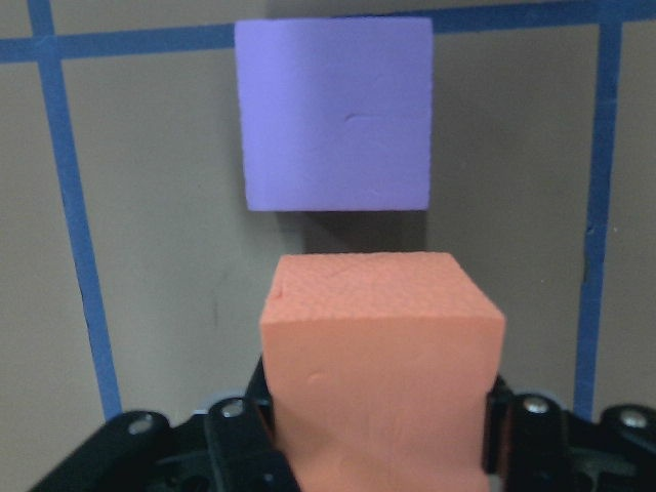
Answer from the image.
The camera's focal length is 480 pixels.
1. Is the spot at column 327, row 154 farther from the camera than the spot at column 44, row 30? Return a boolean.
False
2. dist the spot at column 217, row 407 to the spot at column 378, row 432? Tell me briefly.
They're about 42 mm apart.
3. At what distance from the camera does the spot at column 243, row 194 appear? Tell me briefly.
218 mm.
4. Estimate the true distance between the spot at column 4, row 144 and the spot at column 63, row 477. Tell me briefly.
Just about 179 mm.
